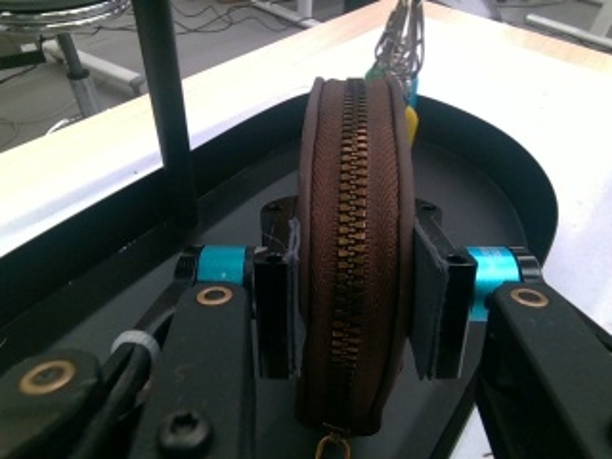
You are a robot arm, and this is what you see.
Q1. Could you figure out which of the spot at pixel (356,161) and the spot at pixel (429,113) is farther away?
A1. the spot at pixel (429,113)

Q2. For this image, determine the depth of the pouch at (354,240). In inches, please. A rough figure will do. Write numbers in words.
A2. four inches

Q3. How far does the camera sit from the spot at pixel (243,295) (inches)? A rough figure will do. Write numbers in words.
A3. three inches

